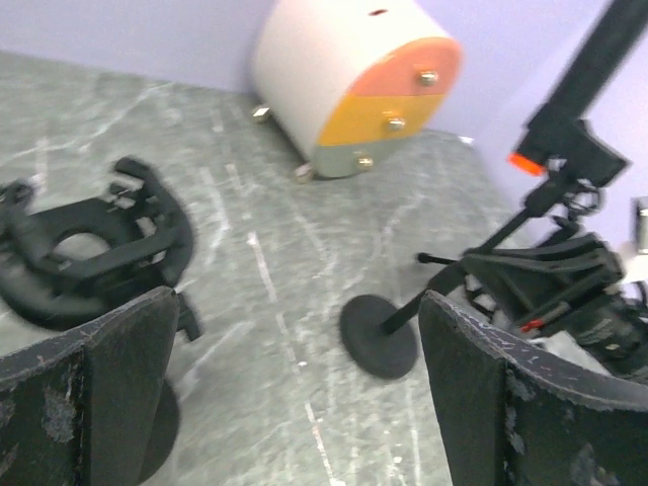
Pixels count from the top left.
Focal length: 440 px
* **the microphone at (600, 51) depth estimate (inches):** 13.6
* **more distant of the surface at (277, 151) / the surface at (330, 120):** surface at (277, 151)
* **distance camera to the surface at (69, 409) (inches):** 3.3
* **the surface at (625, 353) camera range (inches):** 15.3
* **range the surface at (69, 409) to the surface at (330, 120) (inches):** 18.9
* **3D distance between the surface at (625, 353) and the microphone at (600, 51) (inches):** 10.1
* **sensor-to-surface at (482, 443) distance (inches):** 3.7
